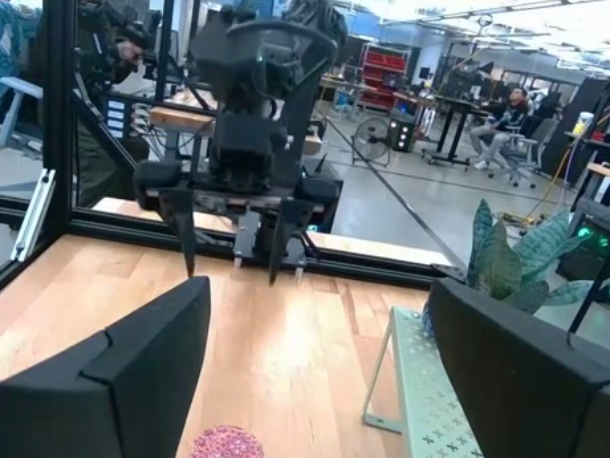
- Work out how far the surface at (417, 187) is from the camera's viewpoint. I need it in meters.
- It's about 4.806 meters away.
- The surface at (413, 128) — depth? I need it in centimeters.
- The depth is 542.3 centimeters.
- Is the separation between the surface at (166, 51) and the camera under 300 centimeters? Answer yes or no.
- Yes.
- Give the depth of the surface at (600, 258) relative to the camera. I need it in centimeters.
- 316.7 centimeters or so.
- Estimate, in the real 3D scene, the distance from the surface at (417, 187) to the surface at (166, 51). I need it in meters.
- Roughly 3.425 meters.
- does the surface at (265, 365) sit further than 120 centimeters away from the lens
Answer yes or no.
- No.
